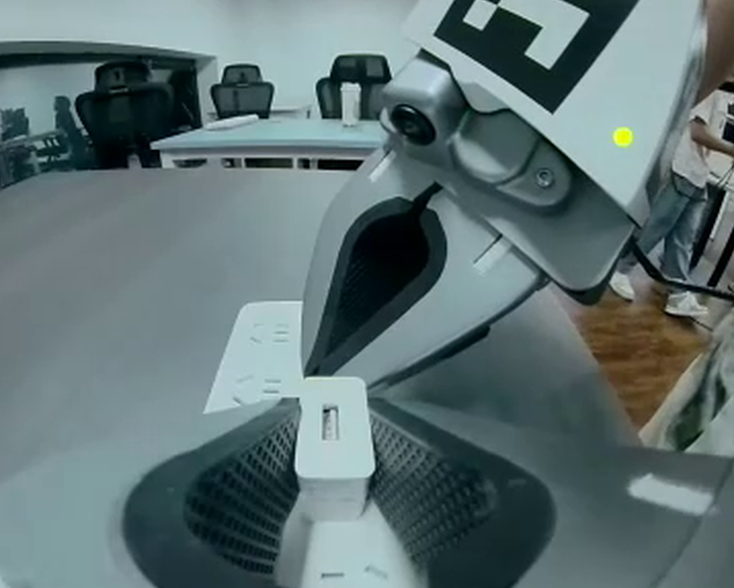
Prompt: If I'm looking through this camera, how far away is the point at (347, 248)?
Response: 5.4 inches

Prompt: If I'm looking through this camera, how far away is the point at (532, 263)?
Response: 4.3 inches

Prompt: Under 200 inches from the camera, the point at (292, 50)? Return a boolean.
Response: true

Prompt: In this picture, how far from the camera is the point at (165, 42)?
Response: 63.3 inches

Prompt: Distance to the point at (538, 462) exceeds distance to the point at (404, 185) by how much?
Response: 0.9 inches

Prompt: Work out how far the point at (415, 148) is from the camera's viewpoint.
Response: 4.5 inches

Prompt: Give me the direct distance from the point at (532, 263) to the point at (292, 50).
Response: 159.1 inches

